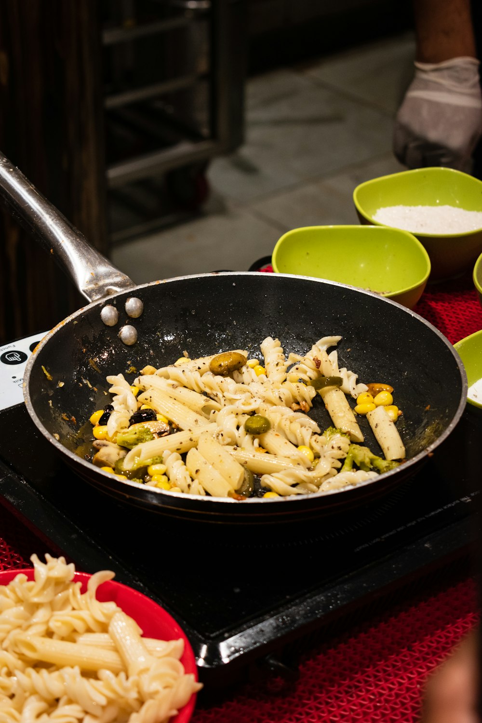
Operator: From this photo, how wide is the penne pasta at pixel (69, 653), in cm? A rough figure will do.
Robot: 1 centimeter
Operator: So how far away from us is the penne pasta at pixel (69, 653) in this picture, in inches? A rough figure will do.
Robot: 23 inches
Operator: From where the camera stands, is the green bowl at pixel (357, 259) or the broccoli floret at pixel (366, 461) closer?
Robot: the broccoli floret
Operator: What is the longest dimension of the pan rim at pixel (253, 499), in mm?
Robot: 244 millimeters
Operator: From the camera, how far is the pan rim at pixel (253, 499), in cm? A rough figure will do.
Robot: 61 centimeters
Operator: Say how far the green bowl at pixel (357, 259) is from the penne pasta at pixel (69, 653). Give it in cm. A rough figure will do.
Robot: 43 centimeters
